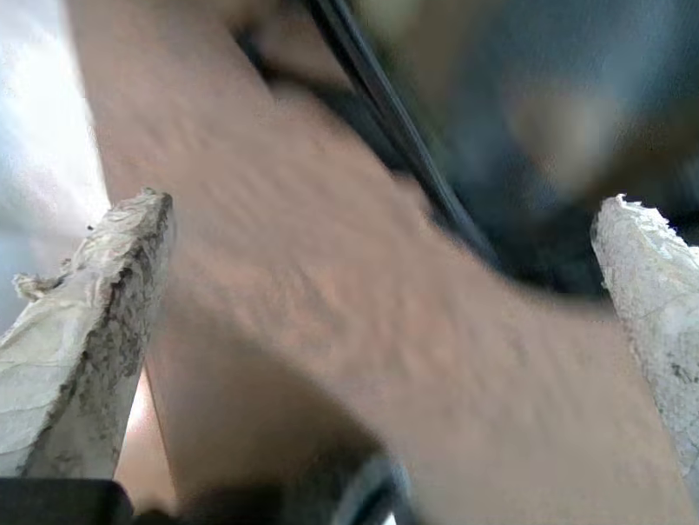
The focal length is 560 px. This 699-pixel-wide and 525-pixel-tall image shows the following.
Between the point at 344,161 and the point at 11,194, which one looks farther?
the point at 11,194

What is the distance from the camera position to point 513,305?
391 mm

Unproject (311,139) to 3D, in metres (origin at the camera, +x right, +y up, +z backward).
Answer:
(-0.031, 0.099, -0.448)

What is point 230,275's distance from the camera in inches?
22.17

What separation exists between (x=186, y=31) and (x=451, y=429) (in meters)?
0.41

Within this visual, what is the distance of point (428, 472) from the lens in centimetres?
49.1

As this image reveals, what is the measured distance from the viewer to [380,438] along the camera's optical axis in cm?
51.3

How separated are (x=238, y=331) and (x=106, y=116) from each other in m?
0.28

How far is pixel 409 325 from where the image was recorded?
0.45 m

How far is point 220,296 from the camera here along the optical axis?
0.58 metres

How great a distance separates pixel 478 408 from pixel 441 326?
70 millimetres

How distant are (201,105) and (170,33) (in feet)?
0.23

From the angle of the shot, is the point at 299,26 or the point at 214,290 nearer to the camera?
the point at 299,26

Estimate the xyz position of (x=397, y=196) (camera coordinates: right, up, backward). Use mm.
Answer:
(35, 49, -418)

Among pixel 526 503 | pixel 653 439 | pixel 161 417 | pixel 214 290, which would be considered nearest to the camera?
pixel 653 439

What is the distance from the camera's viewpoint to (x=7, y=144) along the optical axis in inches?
29.35

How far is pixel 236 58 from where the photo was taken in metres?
0.47

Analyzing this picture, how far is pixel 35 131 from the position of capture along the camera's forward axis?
693 millimetres

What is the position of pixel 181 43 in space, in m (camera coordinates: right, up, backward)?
(-0.153, 0.198, -0.500)

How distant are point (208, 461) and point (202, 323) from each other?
0.20 meters

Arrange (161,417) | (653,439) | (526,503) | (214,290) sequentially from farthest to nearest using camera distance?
(161,417), (214,290), (526,503), (653,439)

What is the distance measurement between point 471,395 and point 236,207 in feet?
0.88
